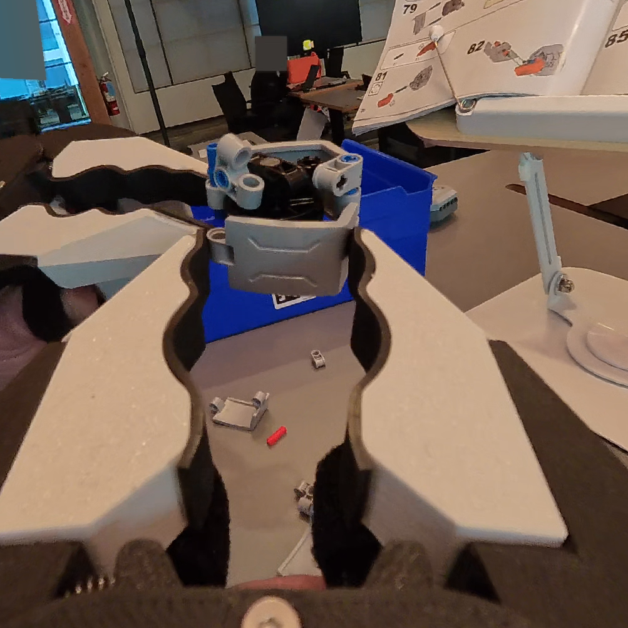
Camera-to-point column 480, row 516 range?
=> About 68 mm.
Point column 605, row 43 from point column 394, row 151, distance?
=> About 2843 mm.
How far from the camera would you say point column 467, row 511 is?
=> About 68 mm.
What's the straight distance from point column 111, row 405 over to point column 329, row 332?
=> About 366 mm.
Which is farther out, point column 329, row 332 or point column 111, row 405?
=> Point column 329, row 332.
